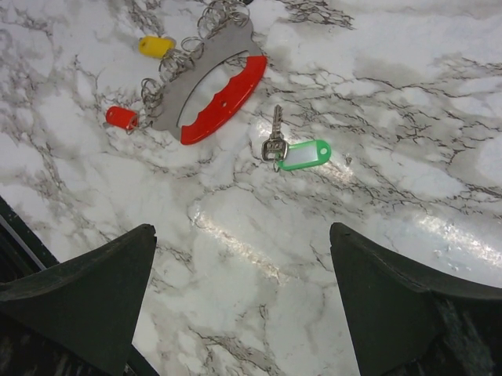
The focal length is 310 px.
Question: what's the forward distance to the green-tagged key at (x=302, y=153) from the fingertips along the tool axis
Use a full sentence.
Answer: The remaining forward travel before the fingers are even with the green-tagged key at (x=302, y=153) is 11.9 cm.

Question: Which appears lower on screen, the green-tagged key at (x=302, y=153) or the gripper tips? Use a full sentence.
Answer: The gripper tips are lower in the image.

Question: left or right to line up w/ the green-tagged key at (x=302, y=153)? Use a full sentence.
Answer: To grasp the green-tagged key at (x=302, y=153), the jaws have to slide right.

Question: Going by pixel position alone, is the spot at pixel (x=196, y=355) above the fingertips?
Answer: No.

